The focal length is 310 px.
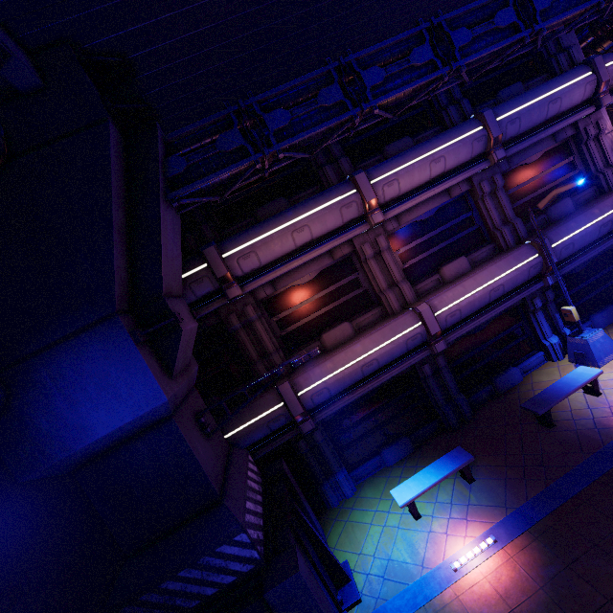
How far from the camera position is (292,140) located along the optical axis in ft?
22.1

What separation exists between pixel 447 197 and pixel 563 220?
4.30m

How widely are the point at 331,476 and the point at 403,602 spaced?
4.03m

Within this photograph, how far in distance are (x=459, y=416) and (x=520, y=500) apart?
364 cm

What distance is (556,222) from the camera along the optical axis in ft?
37.4

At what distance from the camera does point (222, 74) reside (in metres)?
7.62

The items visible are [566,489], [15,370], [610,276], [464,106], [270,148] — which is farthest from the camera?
[610,276]

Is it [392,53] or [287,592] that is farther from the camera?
[392,53]

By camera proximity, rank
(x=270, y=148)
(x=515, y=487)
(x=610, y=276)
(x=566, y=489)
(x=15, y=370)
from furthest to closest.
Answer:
(x=610, y=276) → (x=515, y=487) → (x=566, y=489) → (x=270, y=148) → (x=15, y=370)

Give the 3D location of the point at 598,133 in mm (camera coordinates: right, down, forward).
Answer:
(11248, -6667, 11820)

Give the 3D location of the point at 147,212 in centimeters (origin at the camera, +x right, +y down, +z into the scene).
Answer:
(-311, -185, 602)

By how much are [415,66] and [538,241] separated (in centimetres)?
709

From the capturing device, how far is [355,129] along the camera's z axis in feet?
26.1

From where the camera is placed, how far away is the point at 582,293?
12383 millimetres

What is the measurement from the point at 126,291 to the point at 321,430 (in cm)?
742

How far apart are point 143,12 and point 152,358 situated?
6140mm

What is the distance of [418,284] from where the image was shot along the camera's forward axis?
434 inches

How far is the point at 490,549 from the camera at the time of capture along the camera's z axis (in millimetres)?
6840

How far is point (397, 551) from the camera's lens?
7.85 m

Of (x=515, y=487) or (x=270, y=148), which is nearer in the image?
(x=270, y=148)

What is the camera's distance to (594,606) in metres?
5.27

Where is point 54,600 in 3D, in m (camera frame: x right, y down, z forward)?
(-4.33, 5.04, 5.26)

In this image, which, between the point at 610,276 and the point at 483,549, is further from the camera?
the point at 610,276
